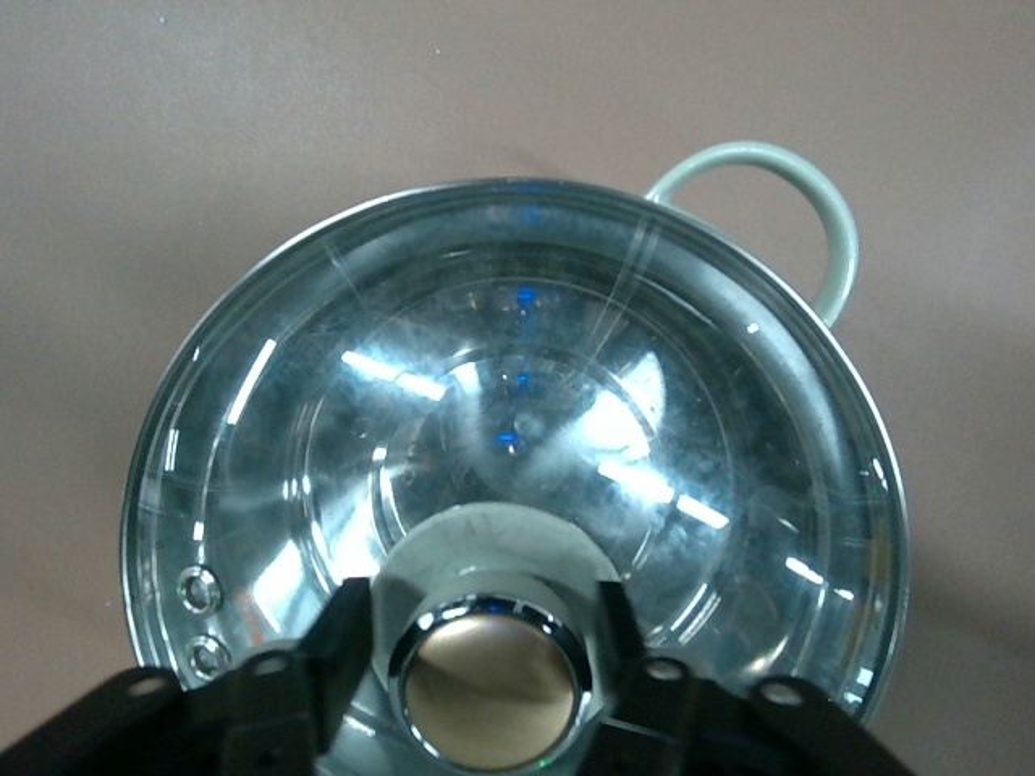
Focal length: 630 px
The true width of the copper-coloured knob is 38 millimeters.
From where the picture was taken, the copper-coloured knob is about 137 millimeters away.
